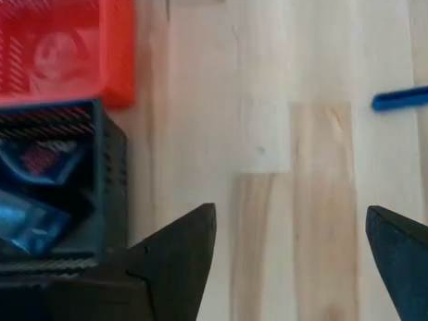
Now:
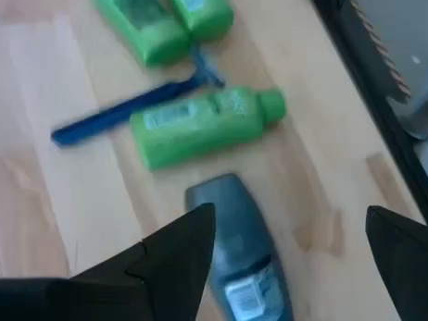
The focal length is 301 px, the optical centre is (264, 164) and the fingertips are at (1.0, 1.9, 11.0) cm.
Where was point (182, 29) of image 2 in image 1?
out of view
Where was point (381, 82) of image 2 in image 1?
out of view
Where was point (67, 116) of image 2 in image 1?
[384, 83]
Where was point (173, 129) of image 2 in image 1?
out of view
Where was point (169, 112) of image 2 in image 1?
out of view
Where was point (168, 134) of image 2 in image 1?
out of view
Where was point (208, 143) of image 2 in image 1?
out of view
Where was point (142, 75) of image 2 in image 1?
out of view
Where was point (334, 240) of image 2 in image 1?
out of view
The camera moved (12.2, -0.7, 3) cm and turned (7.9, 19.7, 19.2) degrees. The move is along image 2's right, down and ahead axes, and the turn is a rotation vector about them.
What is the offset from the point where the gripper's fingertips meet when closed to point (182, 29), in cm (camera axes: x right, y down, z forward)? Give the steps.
Match in image 1: out of view, so can't triangulate
Depth by eye ≈ 20.5 cm
Right of the camera = (x - centre x) * depth / focal length = (182 - 264) * 20.5 / 301 = -5.6 cm
Down from the camera = (y - centre y) * depth / focal length = (29 - 164) * 20.5 / 301 = -9.2 cm
From the fingertips = (right, down, depth) - fingertips = (-5.6, -9.2, 20.5) - (1.0, 1.9, 11.0) = (-6.6, -11.1, 9.5) cm
If I closed now, would that point be between the fingertips? no
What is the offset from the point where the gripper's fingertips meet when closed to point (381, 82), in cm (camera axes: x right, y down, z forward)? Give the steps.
Match in image 1: out of view, so can't triangulate
Depth by eye ≈ 24.7 cm
Right of the camera = (x - centre x) * depth / focal length = (381 - 264) * 24.7 / 301 = 9.6 cm
Down from the camera = (y - centre y) * depth / focal length = (82 - 164) * 24.7 / 301 = -6.7 cm
From the fingertips = (right, down, depth) - fingertips = (9.6, -6.7, 24.7) - (1.0, 1.9, 11.0) = (8.6, -8.6, 13.7) cm
If I closed now, would that point be between the fingertips? no
